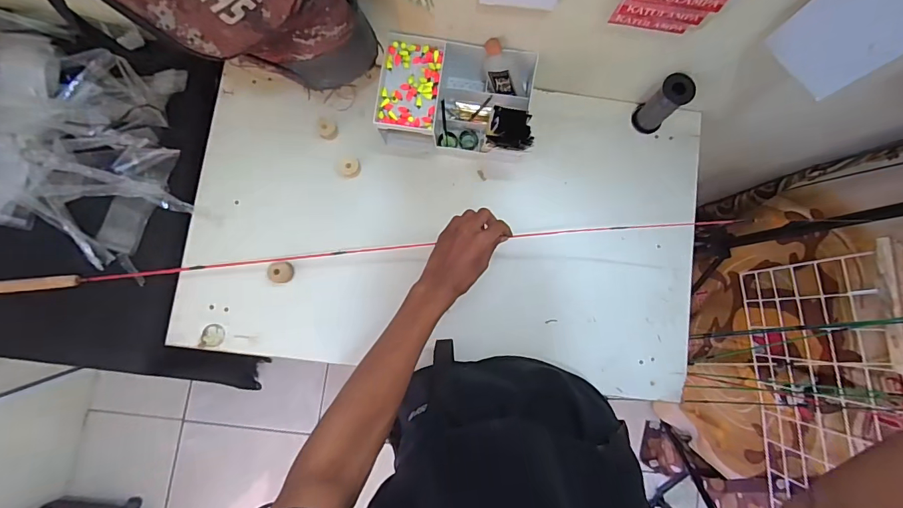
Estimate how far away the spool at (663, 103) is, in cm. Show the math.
Endpoints: (690, 77), (637, 131)
Actual size ~ 12.0 cm
Size in pixels = sqrt((690 - 637)**2 + (131 - 77)**2) = 76 px
Focal length ~ 430 px
Distance from the camera = focal length * actual size / size in pixels = 430 * 12.0 / 76 = 67.9 cm
